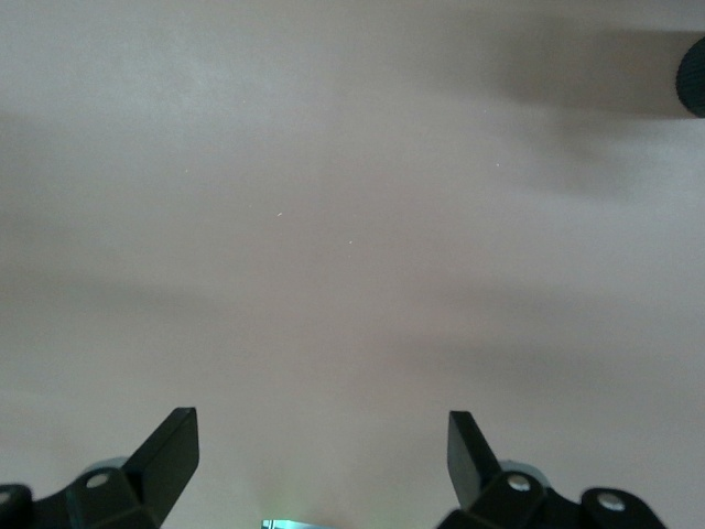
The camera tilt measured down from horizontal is 78°.
